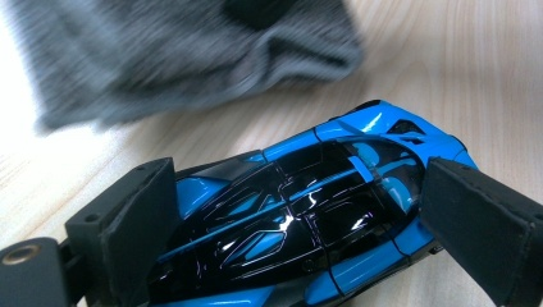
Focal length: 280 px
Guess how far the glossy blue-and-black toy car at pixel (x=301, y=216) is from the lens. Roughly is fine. 92 mm
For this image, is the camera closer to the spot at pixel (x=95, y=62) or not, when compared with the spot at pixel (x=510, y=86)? Yes
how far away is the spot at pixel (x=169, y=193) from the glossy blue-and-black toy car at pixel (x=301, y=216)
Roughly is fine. 42 mm
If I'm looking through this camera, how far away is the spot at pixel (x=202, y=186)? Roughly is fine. 95 mm
